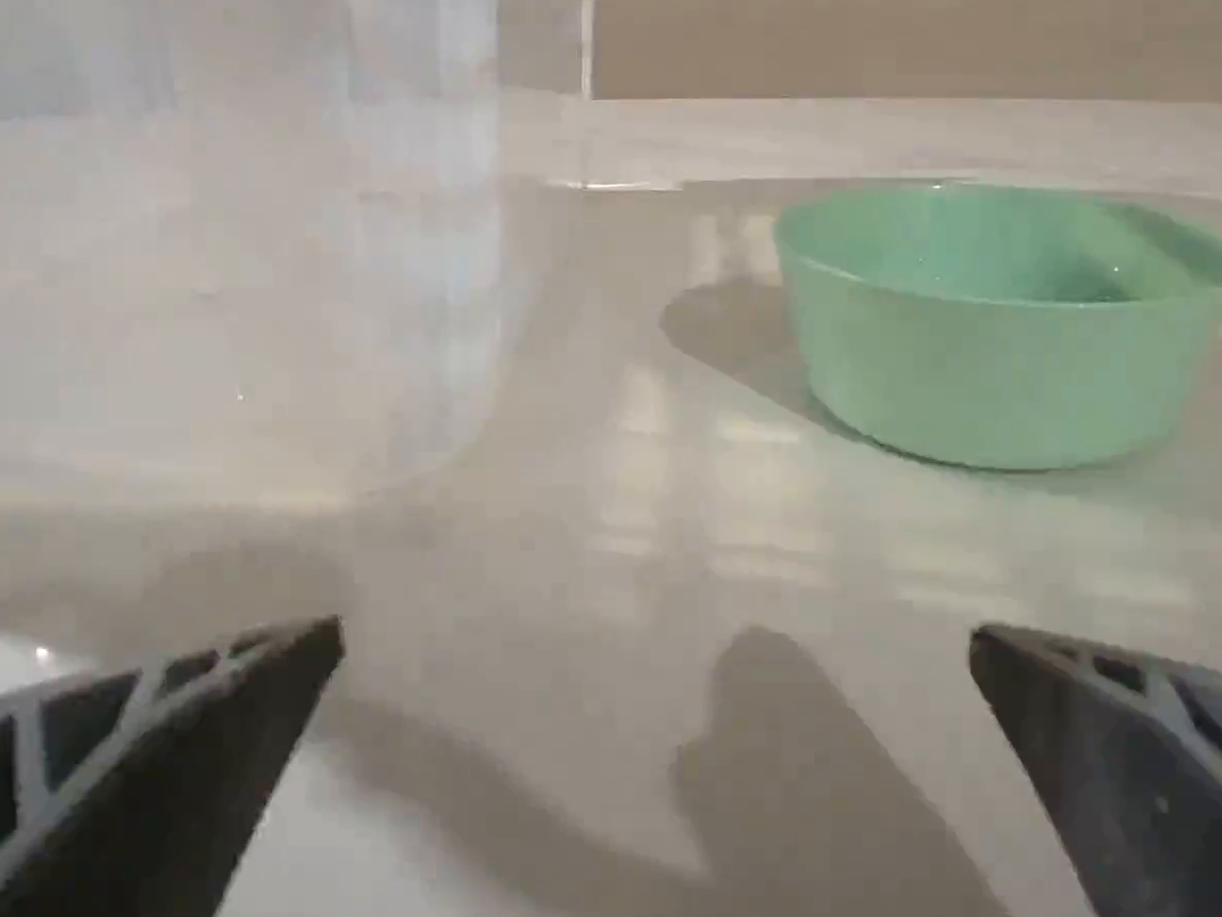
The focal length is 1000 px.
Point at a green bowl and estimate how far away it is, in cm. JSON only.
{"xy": [970, 323], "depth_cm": 20.9}
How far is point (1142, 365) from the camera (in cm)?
21.4
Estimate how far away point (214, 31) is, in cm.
17.5
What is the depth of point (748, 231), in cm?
45.0
